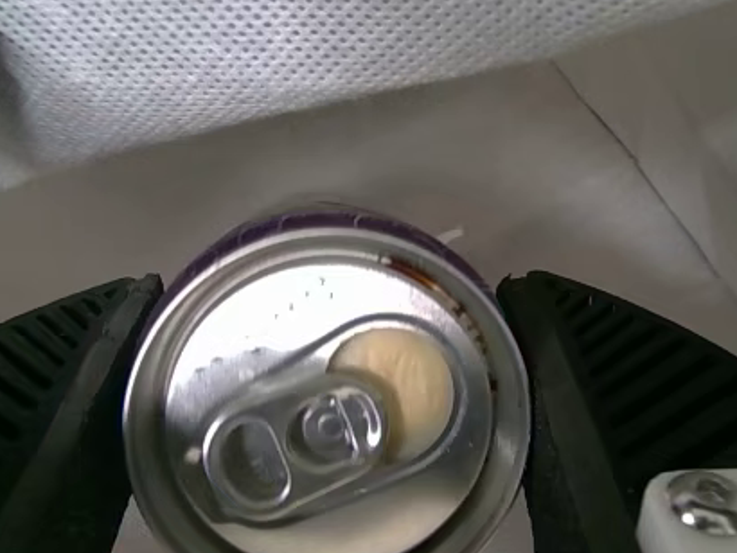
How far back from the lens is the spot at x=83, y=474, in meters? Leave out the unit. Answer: 0.085
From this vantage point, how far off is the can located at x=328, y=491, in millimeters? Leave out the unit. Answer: 94
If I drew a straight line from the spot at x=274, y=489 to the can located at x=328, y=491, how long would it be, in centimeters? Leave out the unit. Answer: 0.7
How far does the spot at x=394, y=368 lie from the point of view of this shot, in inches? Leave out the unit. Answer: 3.8
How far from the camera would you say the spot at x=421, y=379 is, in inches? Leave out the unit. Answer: 3.8
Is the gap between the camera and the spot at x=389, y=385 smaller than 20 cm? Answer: yes
